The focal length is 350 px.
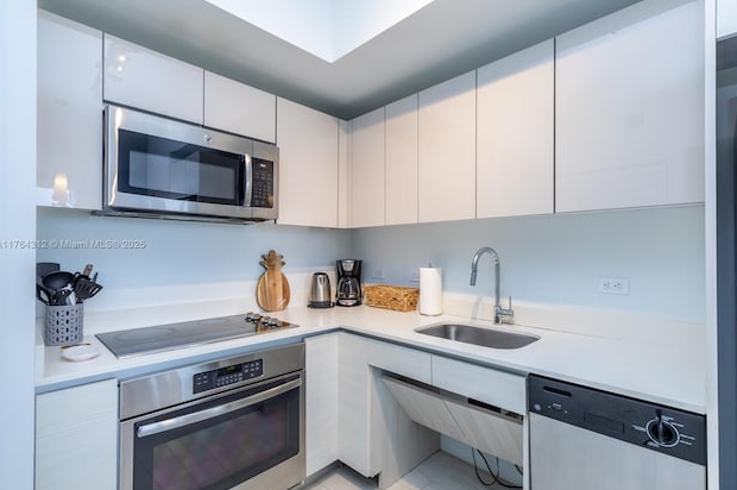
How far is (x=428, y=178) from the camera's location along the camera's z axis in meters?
1.83

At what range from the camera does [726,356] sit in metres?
0.82

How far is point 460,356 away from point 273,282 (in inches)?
49.6

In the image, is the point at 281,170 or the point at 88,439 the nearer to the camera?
the point at 88,439

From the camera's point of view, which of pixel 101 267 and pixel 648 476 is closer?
pixel 648 476

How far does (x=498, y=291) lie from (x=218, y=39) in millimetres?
1799

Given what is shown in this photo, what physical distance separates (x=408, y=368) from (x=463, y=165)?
973mm

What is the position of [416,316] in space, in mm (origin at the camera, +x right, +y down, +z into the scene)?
(275, 409, 1996)

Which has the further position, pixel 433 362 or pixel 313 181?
pixel 313 181

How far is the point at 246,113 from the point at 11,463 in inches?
61.5

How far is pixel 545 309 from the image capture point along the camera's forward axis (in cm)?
170

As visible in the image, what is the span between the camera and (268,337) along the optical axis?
1553mm

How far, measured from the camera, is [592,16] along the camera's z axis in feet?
4.69

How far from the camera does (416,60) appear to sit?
68.4 inches

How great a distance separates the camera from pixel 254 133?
1.85m

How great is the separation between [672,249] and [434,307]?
1.10 meters

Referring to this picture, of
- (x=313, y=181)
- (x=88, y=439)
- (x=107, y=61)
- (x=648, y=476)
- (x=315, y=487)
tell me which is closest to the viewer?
(x=648, y=476)

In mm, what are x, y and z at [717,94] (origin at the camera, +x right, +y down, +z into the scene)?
(820, -353, 814)

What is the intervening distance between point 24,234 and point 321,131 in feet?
4.96

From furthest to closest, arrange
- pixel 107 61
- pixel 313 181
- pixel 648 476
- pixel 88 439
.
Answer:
pixel 313 181 > pixel 107 61 > pixel 88 439 > pixel 648 476

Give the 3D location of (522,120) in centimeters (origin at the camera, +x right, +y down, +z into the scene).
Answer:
(65, -53, 148)

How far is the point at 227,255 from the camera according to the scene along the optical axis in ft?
6.71

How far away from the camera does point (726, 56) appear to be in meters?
0.80
